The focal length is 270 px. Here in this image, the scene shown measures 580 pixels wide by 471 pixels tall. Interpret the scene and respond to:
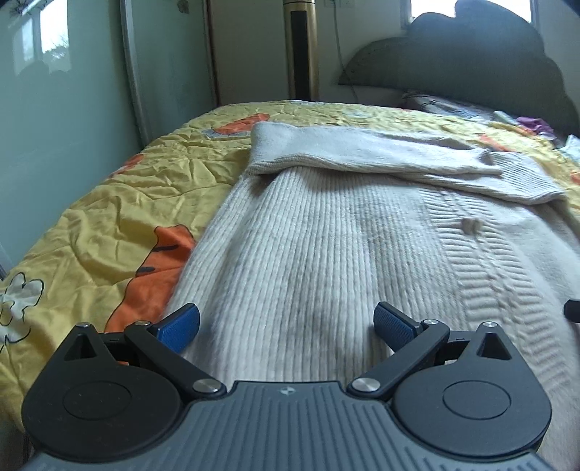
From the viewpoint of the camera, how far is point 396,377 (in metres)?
0.062

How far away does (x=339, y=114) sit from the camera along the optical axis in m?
0.631

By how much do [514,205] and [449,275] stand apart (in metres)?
0.204

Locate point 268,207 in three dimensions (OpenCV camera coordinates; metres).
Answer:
(-0.016, -0.028, 0.235)

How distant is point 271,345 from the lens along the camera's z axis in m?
0.140

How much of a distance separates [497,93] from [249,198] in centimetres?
188.1

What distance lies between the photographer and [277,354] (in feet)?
0.452

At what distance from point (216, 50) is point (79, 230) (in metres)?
1.579

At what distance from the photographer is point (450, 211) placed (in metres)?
0.246

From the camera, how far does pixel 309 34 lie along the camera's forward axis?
34.62 inches

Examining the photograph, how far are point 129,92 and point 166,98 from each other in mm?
239

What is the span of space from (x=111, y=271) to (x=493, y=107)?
6.615 ft

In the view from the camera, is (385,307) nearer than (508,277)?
Yes

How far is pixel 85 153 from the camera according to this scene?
0.628 m

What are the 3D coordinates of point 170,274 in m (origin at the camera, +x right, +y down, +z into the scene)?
(-0.090, 0.026, 0.197)

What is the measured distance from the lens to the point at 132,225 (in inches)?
9.82

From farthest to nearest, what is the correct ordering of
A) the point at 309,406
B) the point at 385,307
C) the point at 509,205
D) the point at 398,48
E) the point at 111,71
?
the point at 398,48, the point at 111,71, the point at 509,205, the point at 385,307, the point at 309,406

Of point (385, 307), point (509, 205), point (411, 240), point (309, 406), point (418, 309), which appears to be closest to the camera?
point (309, 406)

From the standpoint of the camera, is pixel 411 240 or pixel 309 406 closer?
pixel 309 406

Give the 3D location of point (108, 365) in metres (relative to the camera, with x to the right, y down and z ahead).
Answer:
(-0.051, 0.036, 0.059)

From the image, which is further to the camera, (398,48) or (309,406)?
(398,48)

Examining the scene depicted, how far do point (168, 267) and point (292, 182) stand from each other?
0.145m

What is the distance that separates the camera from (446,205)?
0.836 ft
